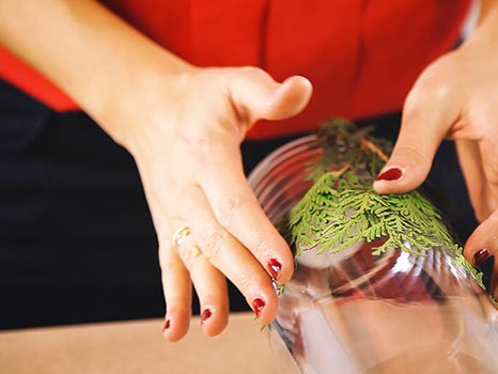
Prompt: Compare the depth of the cedar sprig @ <360, 204> and pixel <420, 10>; which is closer to the camera?
Response: The cedar sprig @ <360, 204>

Prompt: does pixel <348, 90> exceed 28 inches in distance from the camera
Response: Yes

Prompt: Checking: how far is pixel <476, 176> from my camera right now? No need to be exact. Spell it out.
Response: Thirty-one inches

Prompt: What's the 3D distance pixel <420, 10> to pixel <22, 181>? No need to be exact. Spell it out.
Response: Fourteen inches

Prompt: How far into the scene is pixel <22, 181>, counting from the camera? No need to be exact. Spell it out.
Response: Thirty-seven inches

